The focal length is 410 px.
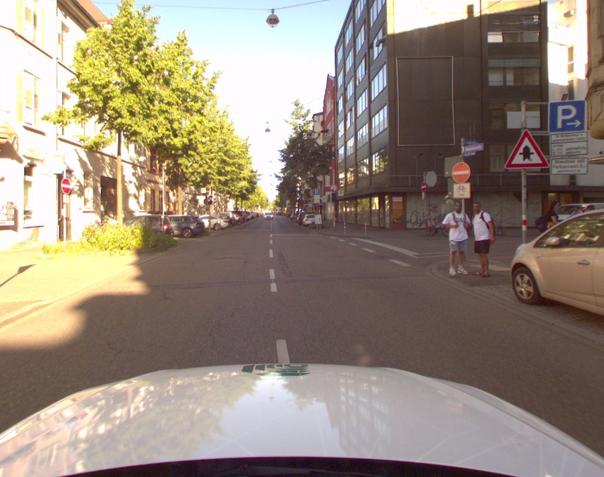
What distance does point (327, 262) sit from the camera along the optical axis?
485 inches

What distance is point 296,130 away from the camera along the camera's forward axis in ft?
123

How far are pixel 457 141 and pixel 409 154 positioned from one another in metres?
3.51

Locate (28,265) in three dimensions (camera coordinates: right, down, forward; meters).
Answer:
(-8.36, 0.82, 11.78)

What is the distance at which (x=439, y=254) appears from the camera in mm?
14593

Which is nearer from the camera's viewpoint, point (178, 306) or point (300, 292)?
point (178, 306)

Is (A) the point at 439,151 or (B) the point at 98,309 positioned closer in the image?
(B) the point at 98,309

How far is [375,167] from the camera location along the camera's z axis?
34163 mm

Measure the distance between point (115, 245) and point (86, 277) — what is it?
20.2ft

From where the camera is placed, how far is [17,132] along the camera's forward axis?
1678 cm

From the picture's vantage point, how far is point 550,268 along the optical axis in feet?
21.3

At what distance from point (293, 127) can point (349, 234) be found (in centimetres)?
1818

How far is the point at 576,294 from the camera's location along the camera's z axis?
6.05 m

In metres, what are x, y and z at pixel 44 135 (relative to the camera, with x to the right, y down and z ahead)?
(-12.88, -5.05, 18.93)

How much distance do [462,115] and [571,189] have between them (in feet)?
34.0

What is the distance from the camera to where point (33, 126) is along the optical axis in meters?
17.7

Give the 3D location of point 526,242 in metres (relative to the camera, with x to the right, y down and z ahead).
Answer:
(3.79, 0.04, 7.29)

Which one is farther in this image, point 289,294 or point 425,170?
point 425,170

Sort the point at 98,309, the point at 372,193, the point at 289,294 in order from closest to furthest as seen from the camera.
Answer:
the point at 98,309, the point at 289,294, the point at 372,193

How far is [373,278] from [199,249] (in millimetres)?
9506

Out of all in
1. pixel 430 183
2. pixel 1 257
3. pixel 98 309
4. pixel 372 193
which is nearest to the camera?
pixel 98 309

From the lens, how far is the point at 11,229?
16.5 m

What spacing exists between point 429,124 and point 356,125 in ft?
41.6
